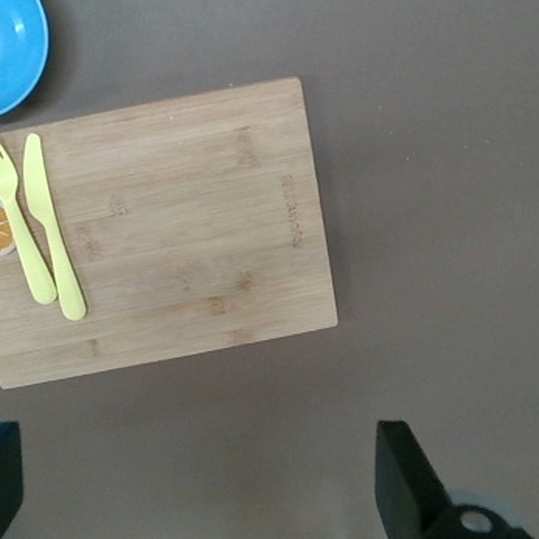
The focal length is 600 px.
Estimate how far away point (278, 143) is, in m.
0.529
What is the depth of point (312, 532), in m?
0.643
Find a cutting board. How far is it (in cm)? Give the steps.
Position in the image: (187, 199)
Edges: (120, 109), (166, 358)
Span in pixels = √((166 - 120)² + (358 - 109)²) = 253 px
Actual span ≈ 23.7 cm
Depth = focal length · actual span / span in pixels = 600 · 23.7 / 253 = 56.2 cm
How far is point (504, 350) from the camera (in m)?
0.606
